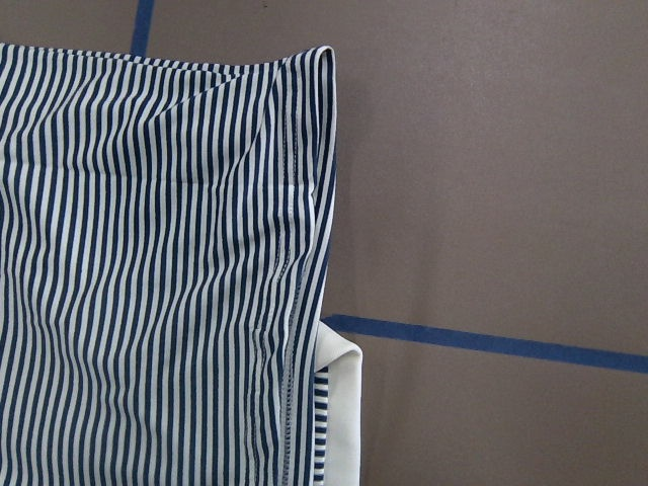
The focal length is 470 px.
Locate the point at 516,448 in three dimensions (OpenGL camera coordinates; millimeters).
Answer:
(108, -117, -264)

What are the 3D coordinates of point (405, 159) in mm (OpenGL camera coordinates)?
(48, 49, -278)

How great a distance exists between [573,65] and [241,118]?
0.203 m

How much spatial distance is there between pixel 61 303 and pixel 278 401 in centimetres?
13.5

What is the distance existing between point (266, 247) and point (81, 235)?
4.21 inches

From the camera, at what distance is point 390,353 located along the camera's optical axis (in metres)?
0.269

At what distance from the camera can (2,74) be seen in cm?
27.8

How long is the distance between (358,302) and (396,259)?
3.3 cm

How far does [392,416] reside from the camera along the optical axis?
10.46 inches

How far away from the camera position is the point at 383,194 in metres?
0.276

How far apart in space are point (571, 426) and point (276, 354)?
0.172 meters

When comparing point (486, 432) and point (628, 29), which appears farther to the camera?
point (628, 29)

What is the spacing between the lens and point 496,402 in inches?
10.49

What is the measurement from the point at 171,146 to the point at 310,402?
0.538ft

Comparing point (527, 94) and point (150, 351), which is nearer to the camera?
point (150, 351)

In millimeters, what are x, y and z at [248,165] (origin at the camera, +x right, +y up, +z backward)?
(-44, 43, -266)

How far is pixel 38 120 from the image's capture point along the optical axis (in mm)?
272

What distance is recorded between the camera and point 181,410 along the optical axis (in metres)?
0.258

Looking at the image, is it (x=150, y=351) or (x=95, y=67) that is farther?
(x=95, y=67)

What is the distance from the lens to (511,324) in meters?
0.271

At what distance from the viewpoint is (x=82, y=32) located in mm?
285
